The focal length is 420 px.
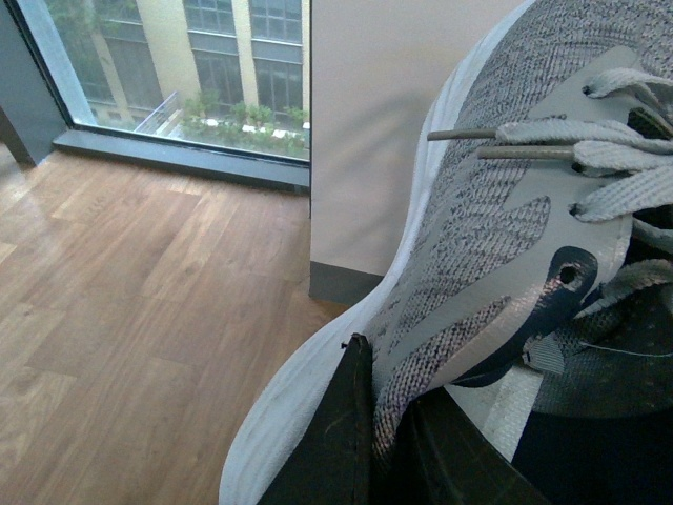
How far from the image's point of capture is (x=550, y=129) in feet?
0.275

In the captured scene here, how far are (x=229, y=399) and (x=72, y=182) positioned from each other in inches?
33.80

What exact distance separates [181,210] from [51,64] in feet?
2.101

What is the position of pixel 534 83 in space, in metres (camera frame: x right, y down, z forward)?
(0.047, -0.041, 0.098)

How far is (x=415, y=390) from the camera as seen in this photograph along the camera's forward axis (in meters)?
0.069

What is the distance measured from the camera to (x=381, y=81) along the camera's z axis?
507 mm

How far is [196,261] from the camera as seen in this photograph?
1029 millimetres

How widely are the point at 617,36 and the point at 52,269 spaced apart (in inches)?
45.88

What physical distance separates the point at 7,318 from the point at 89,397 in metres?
0.304

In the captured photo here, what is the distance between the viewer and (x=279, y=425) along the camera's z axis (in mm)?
114

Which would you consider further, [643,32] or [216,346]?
[216,346]

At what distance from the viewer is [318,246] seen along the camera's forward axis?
764 mm

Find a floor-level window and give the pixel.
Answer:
(169, 74)

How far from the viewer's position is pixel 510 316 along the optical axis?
6.8 centimetres

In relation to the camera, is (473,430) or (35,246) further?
(35,246)

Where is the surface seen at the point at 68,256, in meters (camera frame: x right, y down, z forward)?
(-0.655, -0.003, 1.020)

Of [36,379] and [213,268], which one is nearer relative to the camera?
[36,379]

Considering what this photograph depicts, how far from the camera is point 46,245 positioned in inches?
40.91
